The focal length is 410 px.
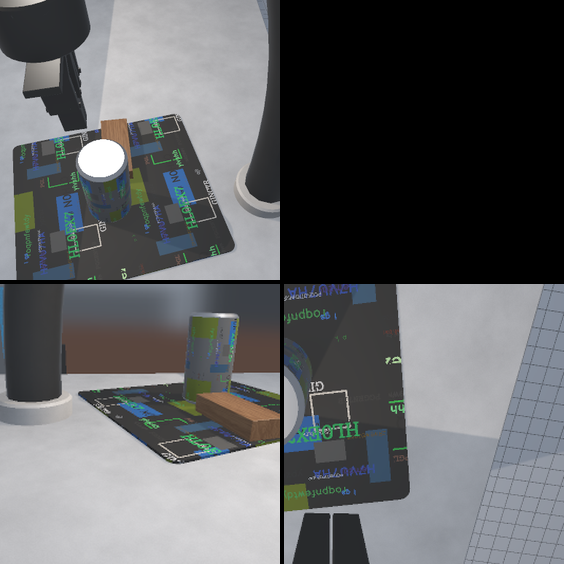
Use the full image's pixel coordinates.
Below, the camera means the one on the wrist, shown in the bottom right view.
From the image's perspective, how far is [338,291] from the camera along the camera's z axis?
1.127 ft

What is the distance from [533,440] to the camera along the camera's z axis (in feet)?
4.955

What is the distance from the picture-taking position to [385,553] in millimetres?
437

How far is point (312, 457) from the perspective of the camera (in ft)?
1.260

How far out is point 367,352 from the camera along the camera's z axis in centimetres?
36.5

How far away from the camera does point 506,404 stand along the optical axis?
41.4cm

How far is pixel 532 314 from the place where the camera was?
15.45 inches
